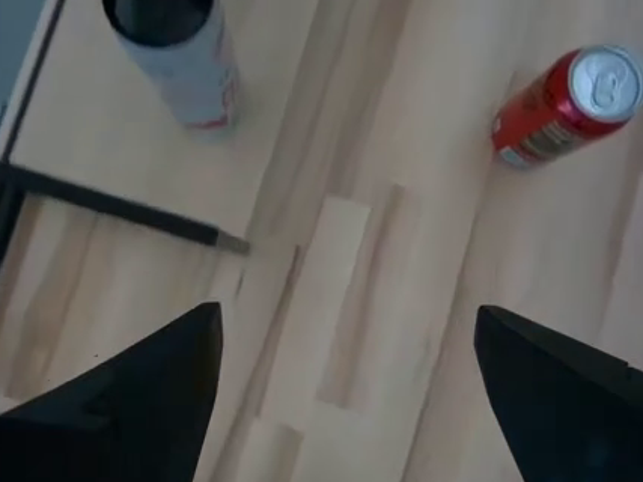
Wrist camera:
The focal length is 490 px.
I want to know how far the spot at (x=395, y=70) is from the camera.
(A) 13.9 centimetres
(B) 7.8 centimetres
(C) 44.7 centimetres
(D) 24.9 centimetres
(C)

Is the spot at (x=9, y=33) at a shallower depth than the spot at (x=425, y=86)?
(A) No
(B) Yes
(A)

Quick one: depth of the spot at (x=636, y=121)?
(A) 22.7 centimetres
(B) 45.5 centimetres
(B)

